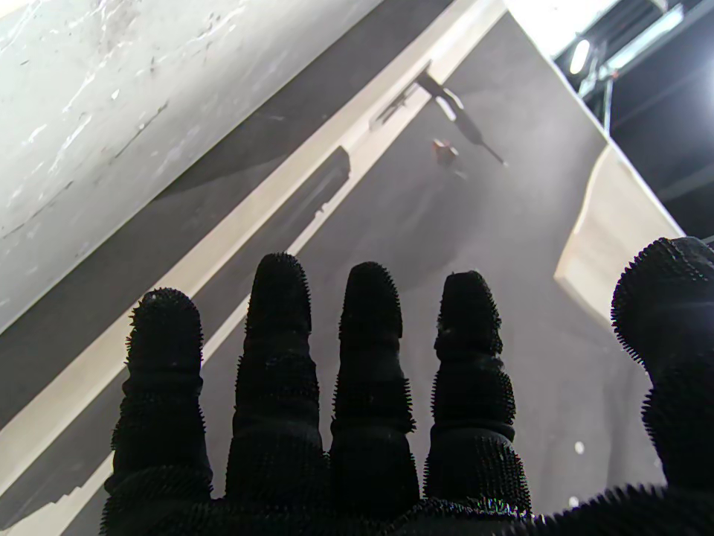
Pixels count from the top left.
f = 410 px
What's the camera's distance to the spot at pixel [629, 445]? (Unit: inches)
29.3 in
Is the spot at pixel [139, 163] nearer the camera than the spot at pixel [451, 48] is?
yes
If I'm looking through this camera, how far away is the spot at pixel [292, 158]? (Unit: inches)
24.1 in
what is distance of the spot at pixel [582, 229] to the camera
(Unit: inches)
35.6 in
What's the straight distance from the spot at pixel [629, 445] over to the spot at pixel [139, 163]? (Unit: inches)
35.9 in
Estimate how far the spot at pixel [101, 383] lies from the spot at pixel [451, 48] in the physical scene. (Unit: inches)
35.3 in
